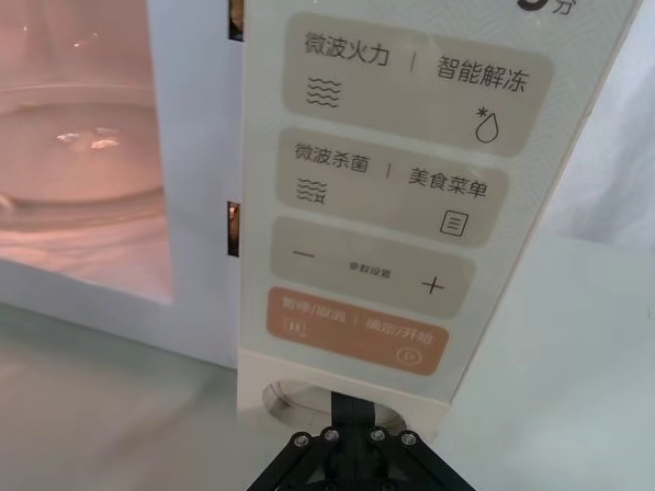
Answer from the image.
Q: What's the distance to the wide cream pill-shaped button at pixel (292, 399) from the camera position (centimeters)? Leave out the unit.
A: 17.0
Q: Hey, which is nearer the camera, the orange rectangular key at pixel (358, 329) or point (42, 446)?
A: orange rectangular key at pixel (358, 329)
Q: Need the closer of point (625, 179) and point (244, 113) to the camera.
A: point (244, 113)
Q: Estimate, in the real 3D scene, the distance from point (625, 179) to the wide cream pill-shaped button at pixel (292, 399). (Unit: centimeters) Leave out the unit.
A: 42.8
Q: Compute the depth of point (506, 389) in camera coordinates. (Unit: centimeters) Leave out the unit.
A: 24.2
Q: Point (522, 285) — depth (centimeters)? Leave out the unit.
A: 32.7
